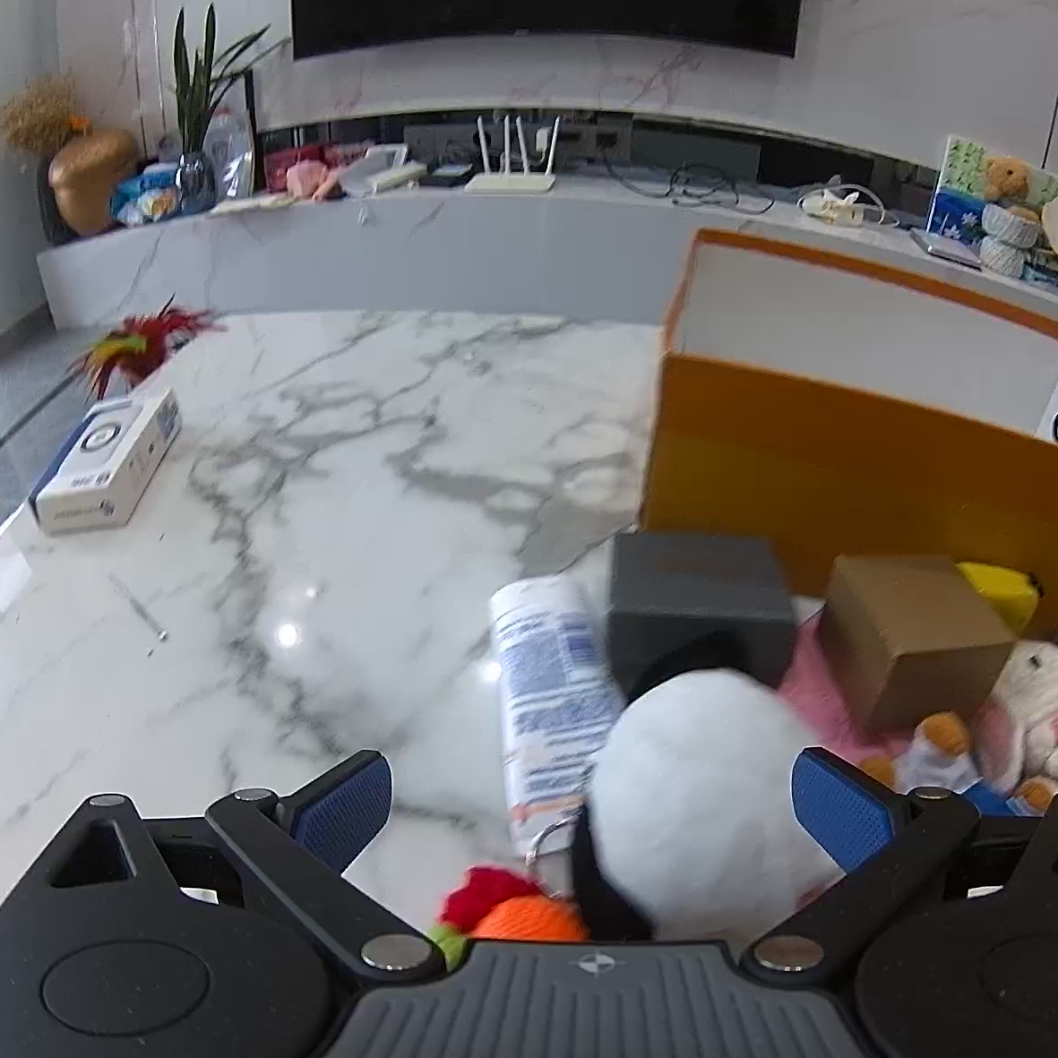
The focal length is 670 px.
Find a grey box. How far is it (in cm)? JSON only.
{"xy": [678, 588], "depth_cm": 25.9}
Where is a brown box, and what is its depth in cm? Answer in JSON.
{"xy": [912, 640], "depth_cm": 21.6}
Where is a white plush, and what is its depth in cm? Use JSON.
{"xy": [703, 838], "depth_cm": 17.3}
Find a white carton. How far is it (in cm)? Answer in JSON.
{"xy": [96, 478], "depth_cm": 32.2}
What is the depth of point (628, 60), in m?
1.195
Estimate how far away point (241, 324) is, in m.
0.542
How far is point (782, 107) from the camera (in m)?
1.222
